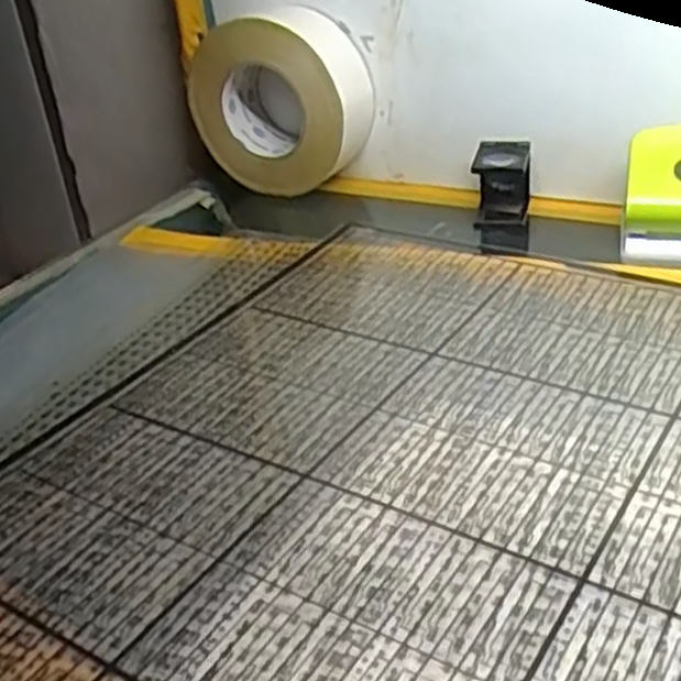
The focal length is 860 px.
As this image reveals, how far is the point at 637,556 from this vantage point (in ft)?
1.121

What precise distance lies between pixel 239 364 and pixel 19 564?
0.572 feet

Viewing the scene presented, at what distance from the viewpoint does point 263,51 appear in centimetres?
67.9

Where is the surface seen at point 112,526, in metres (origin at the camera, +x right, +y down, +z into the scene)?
(-0.102, 0.084, 0.391)

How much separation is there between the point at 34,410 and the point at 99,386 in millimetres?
38

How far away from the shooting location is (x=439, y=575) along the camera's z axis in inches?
13.48

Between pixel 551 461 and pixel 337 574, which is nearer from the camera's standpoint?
pixel 337 574

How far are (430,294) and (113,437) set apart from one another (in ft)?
0.719

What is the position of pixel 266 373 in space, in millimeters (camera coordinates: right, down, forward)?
(-42, 19, 497)

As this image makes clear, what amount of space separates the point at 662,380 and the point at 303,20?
1.422 feet

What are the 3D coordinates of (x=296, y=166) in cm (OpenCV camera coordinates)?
(-3.7, -14.5, 72.2)

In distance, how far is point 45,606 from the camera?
1.158 feet

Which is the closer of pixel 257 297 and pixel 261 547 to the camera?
pixel 261 547

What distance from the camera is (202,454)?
16.92 inches

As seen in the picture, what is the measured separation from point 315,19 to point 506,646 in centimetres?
54.5

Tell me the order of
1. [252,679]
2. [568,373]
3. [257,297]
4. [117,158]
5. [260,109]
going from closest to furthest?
1. [252,679]
2. [568,373]
3. [257,297]
4. [260,109]
5. [117,158]

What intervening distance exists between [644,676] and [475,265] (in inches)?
13.21

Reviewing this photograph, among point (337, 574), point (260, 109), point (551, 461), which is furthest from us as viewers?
point (260, 109)

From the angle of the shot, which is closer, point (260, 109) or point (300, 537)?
point (300, 537)

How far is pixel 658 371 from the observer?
45.4 centimetres

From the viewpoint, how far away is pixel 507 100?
2.154 ft

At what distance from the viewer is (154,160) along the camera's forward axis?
0.982 m

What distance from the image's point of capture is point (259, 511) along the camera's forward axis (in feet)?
1.272
